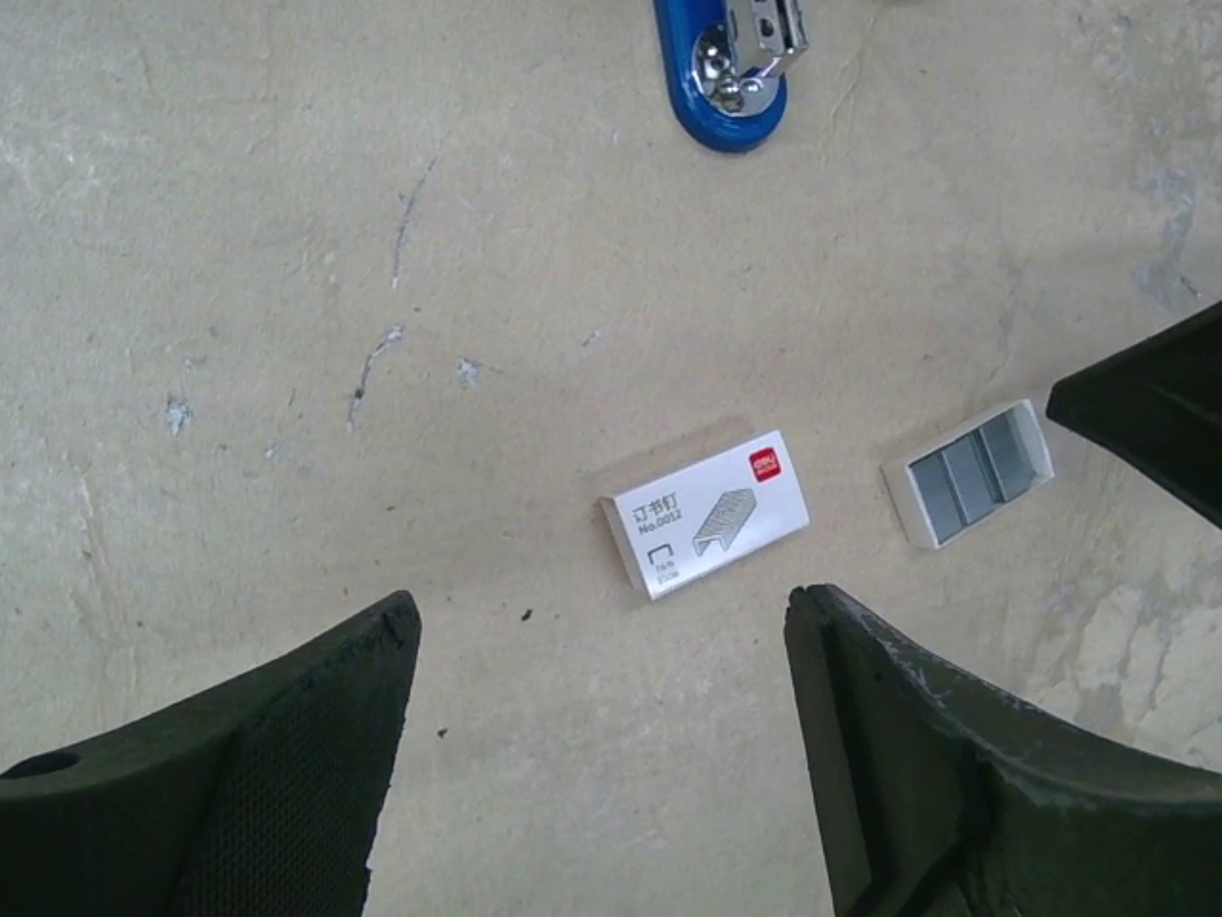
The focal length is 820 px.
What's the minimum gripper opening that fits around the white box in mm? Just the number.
31
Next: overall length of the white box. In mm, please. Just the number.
57
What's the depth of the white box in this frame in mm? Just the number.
231
